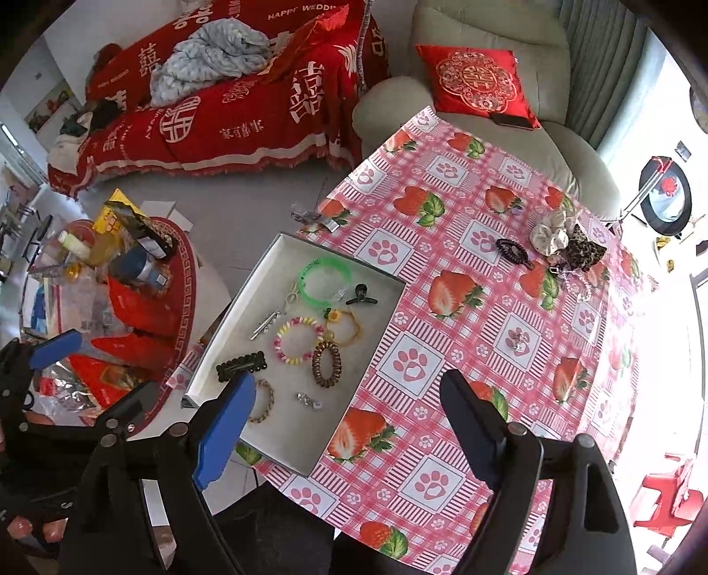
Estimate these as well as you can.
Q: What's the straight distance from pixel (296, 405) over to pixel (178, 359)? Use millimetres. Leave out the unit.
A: 430
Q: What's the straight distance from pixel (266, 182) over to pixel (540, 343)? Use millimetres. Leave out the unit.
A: 1286
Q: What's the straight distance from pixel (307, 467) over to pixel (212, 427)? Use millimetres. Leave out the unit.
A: 276
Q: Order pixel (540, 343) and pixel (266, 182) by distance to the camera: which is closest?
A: pixel (540, 343)
